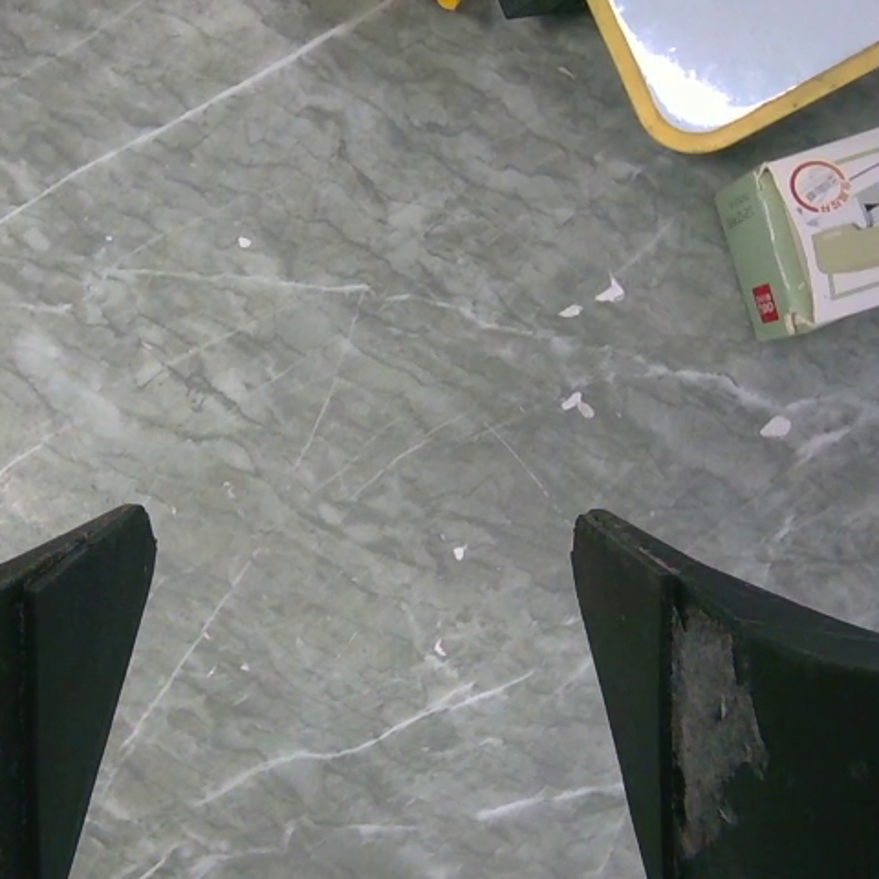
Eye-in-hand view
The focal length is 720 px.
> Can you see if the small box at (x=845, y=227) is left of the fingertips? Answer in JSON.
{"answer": false}
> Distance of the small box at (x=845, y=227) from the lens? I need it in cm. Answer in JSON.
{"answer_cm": 21.8}
